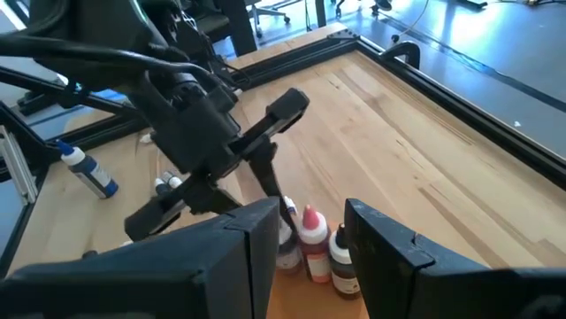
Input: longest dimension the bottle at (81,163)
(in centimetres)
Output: 11.7 cm
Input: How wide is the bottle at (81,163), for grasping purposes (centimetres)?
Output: 3.6 cm
